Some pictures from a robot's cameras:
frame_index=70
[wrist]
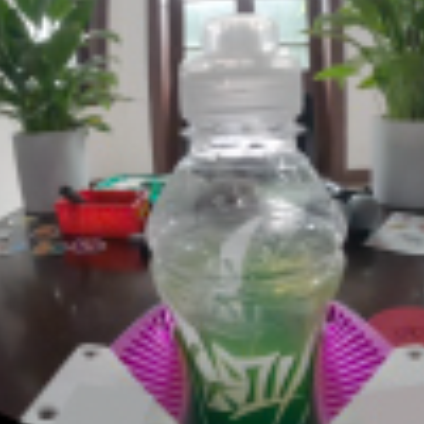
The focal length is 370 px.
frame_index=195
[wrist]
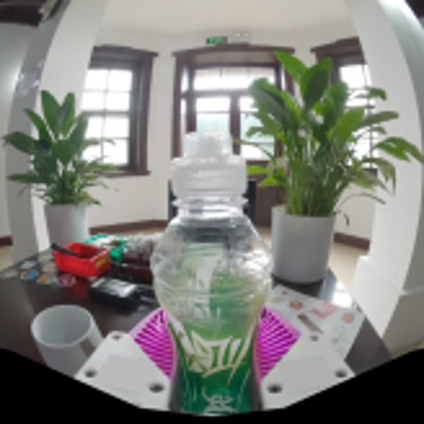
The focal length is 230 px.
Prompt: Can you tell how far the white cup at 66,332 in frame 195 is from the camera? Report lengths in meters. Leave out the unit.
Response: 0.21

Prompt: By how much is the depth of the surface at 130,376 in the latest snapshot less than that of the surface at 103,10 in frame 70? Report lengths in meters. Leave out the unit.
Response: 2.87

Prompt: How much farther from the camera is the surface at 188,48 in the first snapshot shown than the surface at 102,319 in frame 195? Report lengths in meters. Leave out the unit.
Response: 3.10

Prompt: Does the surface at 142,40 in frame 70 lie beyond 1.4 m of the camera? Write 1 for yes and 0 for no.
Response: 1

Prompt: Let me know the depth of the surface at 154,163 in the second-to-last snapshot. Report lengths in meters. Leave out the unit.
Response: 3.58

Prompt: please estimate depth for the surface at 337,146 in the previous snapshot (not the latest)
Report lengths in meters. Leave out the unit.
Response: 3.35

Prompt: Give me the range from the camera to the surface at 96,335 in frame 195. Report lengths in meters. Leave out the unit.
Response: 0.20

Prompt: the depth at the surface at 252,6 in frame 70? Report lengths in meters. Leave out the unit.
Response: 3.20

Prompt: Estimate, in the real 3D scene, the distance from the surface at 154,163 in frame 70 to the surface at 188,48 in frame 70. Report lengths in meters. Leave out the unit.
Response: 1.19

